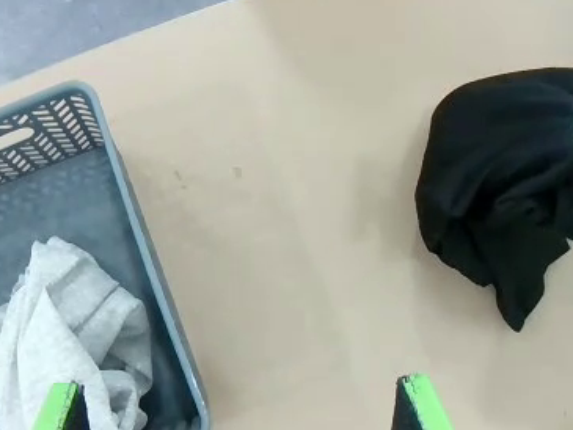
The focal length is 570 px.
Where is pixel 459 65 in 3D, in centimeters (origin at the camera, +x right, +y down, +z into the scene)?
(19.1, -16.2, 58.8)

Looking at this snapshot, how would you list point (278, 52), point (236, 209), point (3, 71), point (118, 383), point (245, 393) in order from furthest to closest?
1. point (3, 71)
2. point (278, 52)
3. point (236, 209)
4. point (245, 393)
5. point (118, 383)

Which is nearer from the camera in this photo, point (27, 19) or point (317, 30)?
point (317, 30)

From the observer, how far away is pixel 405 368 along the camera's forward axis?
20.46 inches

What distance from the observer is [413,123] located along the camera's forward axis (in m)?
0.570

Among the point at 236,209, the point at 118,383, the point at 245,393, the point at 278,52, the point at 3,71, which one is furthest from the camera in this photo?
the point at 3,71

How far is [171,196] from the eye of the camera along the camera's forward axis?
0.541 metres

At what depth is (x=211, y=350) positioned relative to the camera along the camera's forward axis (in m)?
0.513

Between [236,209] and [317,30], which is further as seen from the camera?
[317,30]

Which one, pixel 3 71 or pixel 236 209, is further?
pixel 3 71

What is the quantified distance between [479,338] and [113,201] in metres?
0.383

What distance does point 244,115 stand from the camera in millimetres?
562

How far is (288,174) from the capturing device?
21.71 inches

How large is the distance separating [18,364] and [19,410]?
0.132ft

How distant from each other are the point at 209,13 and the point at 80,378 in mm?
408

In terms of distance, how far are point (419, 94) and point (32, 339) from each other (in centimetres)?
43.9

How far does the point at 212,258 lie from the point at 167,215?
0.199ft

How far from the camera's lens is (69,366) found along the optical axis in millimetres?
361

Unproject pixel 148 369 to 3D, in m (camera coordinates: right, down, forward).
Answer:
(-0.117, 0.133, 0.464)

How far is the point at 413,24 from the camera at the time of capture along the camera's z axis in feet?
1.953

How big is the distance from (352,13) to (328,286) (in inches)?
11.65

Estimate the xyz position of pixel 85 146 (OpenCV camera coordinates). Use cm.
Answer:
(-19.6, -6.7, 52.9)

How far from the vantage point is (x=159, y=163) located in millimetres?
547
